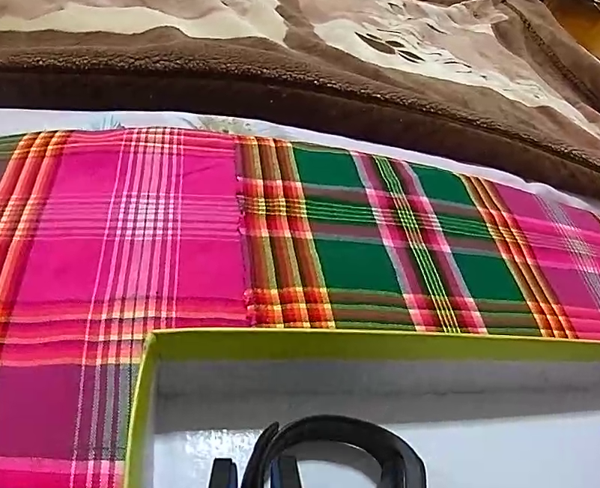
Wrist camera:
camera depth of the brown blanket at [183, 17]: 24.1 inches
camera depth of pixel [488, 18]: 52.7 inches
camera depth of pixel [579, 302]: 9.5 inches
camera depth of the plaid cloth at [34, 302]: 6.1 inches
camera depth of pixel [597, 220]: 12.8 inches
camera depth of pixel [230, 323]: 6.6 inches
